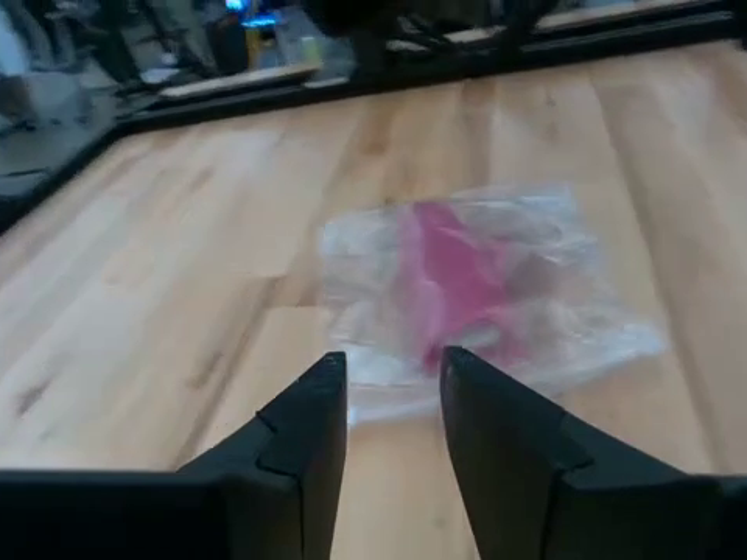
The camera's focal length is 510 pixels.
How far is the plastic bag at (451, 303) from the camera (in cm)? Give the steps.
Real span ≈ 15.7 cm
Edge pixels: (331, 327), (603, 274)
Span in the image = sqrt((603 - 331)^2 + (327 - 274)^2) = 277 px
Distance from the camera = focal length * real span / span in the image = 510 * 15.7 / 277 = 28.9 cm
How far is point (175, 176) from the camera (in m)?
0.545
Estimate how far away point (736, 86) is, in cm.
40.1
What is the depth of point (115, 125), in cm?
69.1
